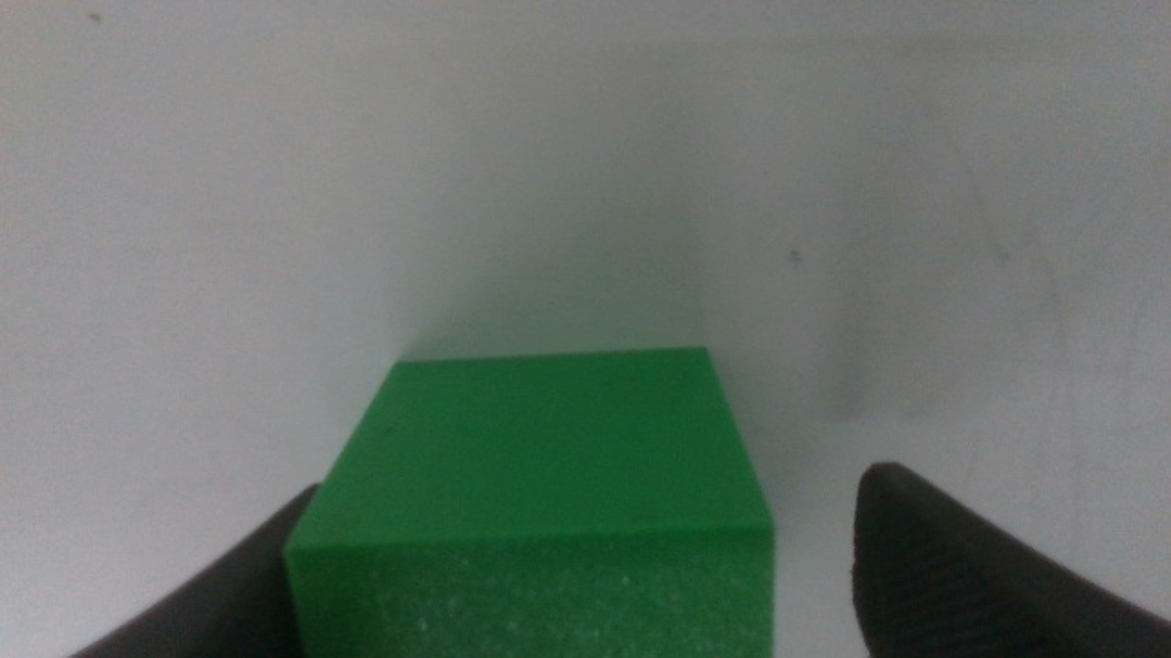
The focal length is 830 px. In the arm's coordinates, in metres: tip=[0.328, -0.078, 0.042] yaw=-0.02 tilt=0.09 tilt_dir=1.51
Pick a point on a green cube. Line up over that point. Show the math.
Green cube: at (547, 494)
Going straight down, the gripper lands at: (615, 475)
Error right in the picture: about -0.008 m
Error up in the picture: about 0.018 m (measured parallel to the ground, though from here the point appears below the landing spot)
Picture right, in the arm's axes = (cos(yaw), sin(yaw)) = (cos(-0.02), sin(-0.02)) = (1.000, -0.020)
Picture up, in the arm's axes = (-sin(yaw), cos(yaw)) = (0.020, 1.000)
Move = error right * picture right + error up * picture up = -0.008 * (1.000, -0.020) + 0.018 * (0.020, 1.000) = (-0.008, 0.018) m
New position = tip + move = (0.328, -0.078) + (-0.008, 0.018) = (0.320, -0.060) m
Distance to move = sqrt((-0.008)^2 + 0.018^2) = 0.01970 m
Lined up to begin with (within 0.02 m)? 0.01970 < 0.02, so yes
